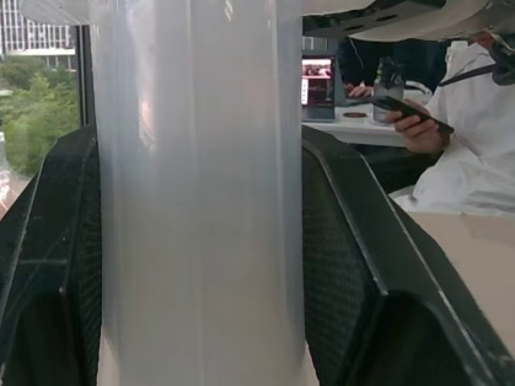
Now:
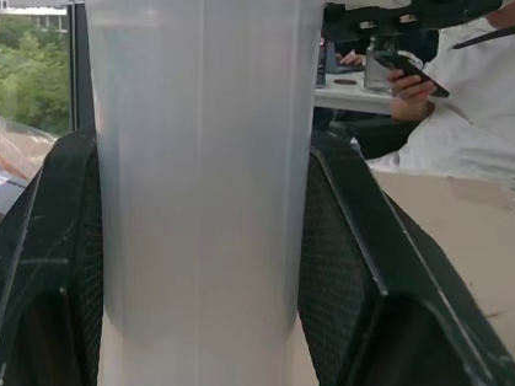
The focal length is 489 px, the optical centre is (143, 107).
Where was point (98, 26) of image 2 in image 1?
moved
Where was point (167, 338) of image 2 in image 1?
out of view
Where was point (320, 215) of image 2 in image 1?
on the gripper
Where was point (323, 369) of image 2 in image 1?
on the gripper
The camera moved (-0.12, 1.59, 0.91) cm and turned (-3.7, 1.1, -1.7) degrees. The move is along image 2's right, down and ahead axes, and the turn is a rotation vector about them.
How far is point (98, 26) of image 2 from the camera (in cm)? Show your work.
Same point in image 1: it moved, so can't triangulate
Depth by eye ≈ 7.4 cm
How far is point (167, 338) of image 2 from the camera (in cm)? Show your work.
Same point in image 1: out of view, so can't triangulate
Depth by eye ≈ 8.0 cm
